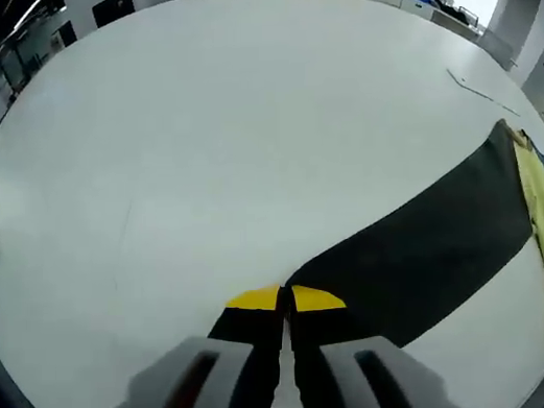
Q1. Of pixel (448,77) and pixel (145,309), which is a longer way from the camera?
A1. Pixel (448,77).

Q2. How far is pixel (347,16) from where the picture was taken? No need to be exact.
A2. About 0.35 m.

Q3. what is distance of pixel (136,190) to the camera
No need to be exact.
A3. About 0.15 m.

